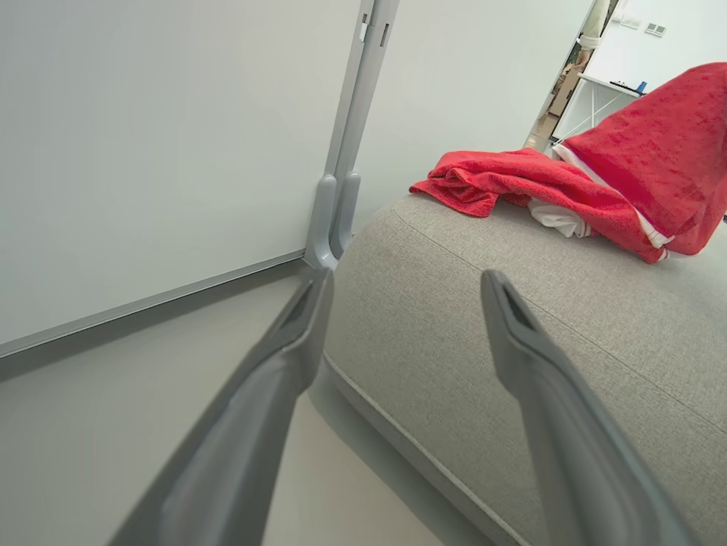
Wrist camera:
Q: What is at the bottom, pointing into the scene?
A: Two grey gripper fingers
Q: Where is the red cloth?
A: The red cloth is lying on top of the grey upholstered furniture.
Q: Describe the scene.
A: A grey upholstered piece of furniture stands on a smooth grey floor, with red and white fabric draped over it. Pale panels with grey supports stand beside and behind it, and a white table is visible in the background. Two grey gripper fingers reach in from the bottom of the view.
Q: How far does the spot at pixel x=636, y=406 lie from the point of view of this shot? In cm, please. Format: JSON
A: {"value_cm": 27.6}
